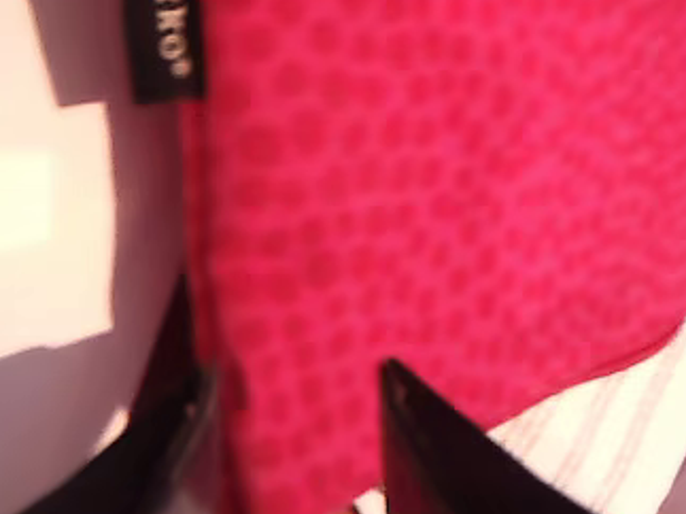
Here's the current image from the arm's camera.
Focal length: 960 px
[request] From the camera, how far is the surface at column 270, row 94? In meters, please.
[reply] 0.143
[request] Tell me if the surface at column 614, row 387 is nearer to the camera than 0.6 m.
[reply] Yes.
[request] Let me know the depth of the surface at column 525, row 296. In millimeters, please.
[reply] 202
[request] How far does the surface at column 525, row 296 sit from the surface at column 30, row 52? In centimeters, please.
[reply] 11.1
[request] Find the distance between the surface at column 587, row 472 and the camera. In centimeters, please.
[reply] 28.2
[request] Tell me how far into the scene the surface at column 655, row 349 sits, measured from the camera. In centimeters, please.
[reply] 25.8
